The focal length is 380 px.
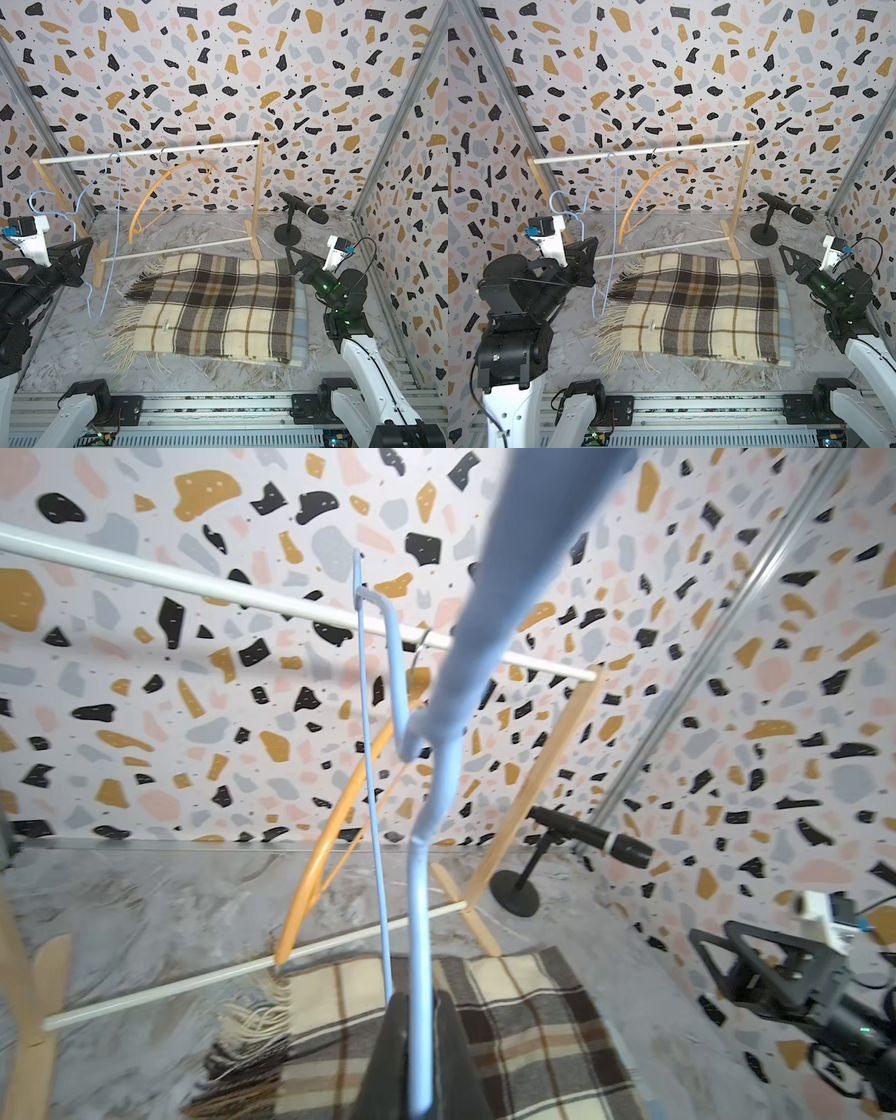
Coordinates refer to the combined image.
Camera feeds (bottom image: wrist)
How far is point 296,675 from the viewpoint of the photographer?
0.543 metres

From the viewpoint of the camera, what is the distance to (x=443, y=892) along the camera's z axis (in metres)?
0.728

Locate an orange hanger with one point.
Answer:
[325, 850]

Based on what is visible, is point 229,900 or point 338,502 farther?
point 229,900

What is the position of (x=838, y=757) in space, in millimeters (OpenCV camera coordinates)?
(655, -41, 687)

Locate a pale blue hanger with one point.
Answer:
(474, 646)

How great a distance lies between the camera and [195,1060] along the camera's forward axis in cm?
38.5

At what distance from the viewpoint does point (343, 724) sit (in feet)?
2.031

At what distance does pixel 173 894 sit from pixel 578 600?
78.7 centimetres

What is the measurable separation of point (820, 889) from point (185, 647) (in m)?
1.056

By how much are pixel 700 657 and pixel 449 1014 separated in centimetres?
99.0

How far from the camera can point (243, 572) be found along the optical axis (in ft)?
1.465

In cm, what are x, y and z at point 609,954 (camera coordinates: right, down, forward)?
(31.9, 32.2, 76.9)

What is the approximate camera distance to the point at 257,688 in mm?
529

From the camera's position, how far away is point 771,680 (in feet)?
2.531

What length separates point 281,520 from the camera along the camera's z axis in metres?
0.439

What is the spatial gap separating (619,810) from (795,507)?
2.049 ft

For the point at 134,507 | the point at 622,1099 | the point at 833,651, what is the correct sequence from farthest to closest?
the point at 833,651 → the point at 622,1099 → the point at 134,507
